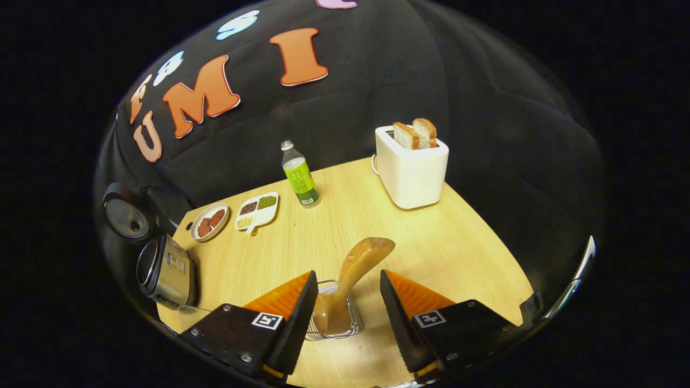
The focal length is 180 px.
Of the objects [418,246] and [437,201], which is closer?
[418,246]

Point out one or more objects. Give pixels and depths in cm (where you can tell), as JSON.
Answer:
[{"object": "divided dish", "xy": [258, 210], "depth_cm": 49.8}, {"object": "wooden table", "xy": [464, 253], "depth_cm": 26.5}, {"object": "cooker", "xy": [167, 267]}, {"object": "white toaster", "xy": [412, 167], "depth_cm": 31.1}, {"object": "wire chopstick holder", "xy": [314, 334]}, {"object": "small plate", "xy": [209, 221], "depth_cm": 50.4}]

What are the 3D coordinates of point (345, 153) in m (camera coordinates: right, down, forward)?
(-0.004, -0.201, 0.662)

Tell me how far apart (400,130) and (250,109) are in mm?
513

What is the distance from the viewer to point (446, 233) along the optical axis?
12.45 inches

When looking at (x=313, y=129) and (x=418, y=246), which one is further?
(x=313, y=129)

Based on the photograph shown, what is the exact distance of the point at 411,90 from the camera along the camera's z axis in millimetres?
502

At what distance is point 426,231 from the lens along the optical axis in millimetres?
334

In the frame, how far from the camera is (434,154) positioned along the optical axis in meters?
0.292

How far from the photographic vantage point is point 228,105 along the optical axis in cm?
41.8

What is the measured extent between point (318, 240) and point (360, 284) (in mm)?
156

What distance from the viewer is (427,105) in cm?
55.0

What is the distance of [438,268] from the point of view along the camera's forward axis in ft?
0.850

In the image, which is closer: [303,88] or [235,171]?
[303,88]

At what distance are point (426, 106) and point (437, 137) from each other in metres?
0.174

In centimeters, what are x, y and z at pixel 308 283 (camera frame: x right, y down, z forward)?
(-3.0, 7.7, 11.8)

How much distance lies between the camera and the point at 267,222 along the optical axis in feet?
1.487

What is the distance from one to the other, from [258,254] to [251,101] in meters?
0.566
